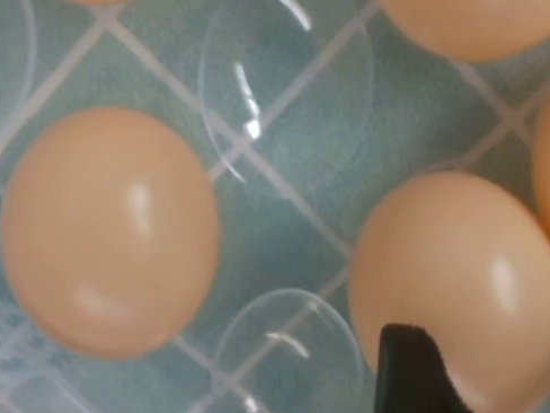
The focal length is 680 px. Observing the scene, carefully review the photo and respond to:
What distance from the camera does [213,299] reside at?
17.9 cm

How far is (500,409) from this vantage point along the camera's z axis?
5.14 inches

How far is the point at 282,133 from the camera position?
0.542 feet

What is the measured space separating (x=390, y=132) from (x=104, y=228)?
0.07 m

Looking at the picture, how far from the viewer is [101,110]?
0.14 meters

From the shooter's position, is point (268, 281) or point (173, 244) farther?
point (268, 281)

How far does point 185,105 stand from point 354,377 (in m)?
0.08

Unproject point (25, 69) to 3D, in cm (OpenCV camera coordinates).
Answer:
(-5.7, -3.1, 16.0)

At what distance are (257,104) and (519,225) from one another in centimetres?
6.6

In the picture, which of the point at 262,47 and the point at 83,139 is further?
the point at 262,47

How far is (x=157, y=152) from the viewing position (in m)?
0.13

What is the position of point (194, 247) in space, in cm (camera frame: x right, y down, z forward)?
(-1.6, 0.8, 13.6)

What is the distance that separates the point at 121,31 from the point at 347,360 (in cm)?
9.8

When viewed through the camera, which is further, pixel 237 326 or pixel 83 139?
pixel 237 326

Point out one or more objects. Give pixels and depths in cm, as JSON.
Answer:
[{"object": "egg", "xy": [460, 292], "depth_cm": 12.7}]

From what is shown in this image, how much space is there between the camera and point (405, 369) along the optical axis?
0.09m

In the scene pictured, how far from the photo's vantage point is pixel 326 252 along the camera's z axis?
172 mm

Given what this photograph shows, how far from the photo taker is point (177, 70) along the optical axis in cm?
15.9
